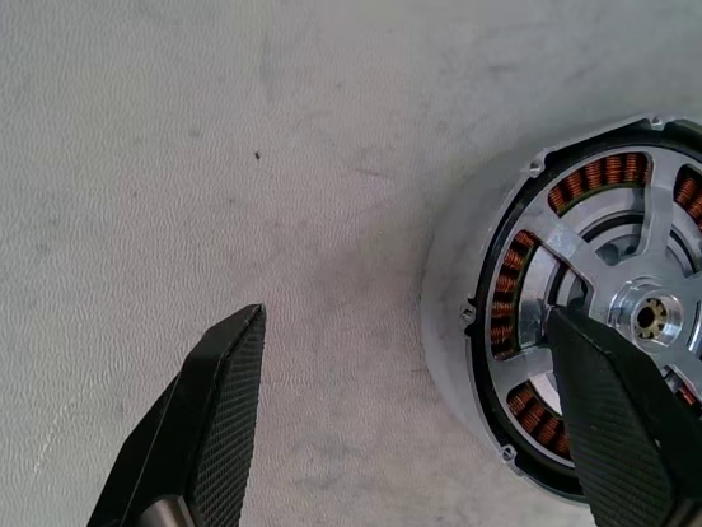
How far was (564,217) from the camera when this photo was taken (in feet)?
0.374

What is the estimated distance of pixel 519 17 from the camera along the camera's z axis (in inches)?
5.31

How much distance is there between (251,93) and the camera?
12.2cm

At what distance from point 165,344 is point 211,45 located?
73mm

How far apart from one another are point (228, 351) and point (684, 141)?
0.113 meters

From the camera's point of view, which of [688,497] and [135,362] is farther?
[135,362]

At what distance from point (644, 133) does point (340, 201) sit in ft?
0.243

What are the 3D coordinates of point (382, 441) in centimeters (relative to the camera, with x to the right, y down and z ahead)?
(0.8, 4.8, 13.7)

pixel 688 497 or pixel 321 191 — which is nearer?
pixel 688 497

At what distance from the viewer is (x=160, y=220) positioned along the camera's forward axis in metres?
0.120

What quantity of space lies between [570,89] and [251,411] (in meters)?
0.121

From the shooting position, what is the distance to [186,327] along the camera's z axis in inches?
4.85

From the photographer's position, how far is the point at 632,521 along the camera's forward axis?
0.235 feet

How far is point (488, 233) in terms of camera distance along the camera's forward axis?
108 mm

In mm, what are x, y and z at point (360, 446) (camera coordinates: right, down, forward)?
(3, 49, 136)

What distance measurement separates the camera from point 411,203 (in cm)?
13.2

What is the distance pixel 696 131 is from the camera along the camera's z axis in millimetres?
117

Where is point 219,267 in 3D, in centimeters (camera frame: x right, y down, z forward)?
(-3.2, 0.1, 12.3)

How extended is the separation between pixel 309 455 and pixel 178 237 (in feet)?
0.213

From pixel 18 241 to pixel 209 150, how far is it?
0.047m
